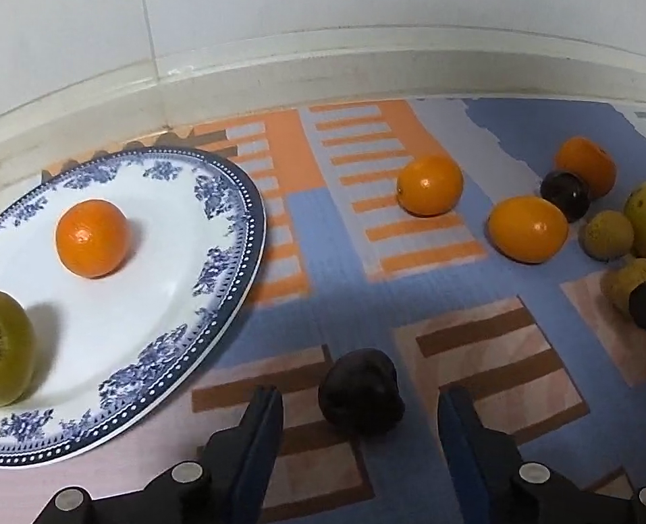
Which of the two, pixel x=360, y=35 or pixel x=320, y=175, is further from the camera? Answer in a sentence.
Between pixel x=360, y=35 and pixel x=320, y=175, the greater distance from the camera belongs to pixel x=360, y=35.
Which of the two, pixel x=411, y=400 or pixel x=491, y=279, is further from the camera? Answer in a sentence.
Between pixel x=411, y=400 and pixel x=491, y=279, the greater distance from the camera belongs to pixel x=491, y=279.
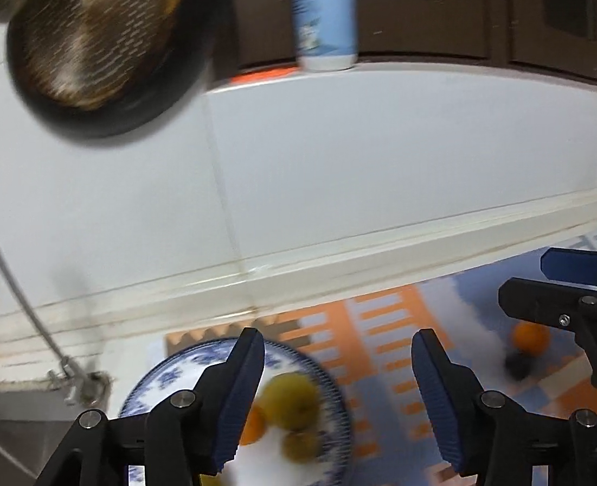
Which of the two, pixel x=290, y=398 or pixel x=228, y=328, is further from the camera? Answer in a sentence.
Between pixel x=290, y=398 and pixel x=228, y=328, the greater distance from the camera belongs to pixel x=228, y=328.
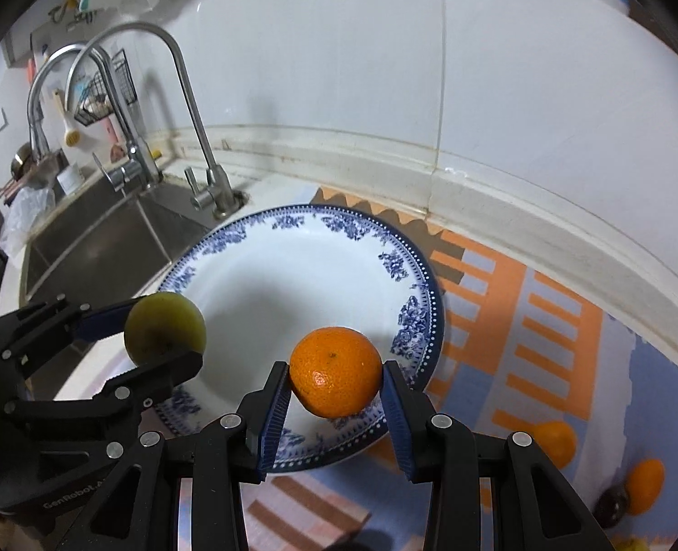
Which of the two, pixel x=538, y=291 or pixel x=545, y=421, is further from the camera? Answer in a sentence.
Between pixel x=538, y=291 and pixel x=545, y=421, the greater distance from the camera belongs to pixel x=538, y=291.
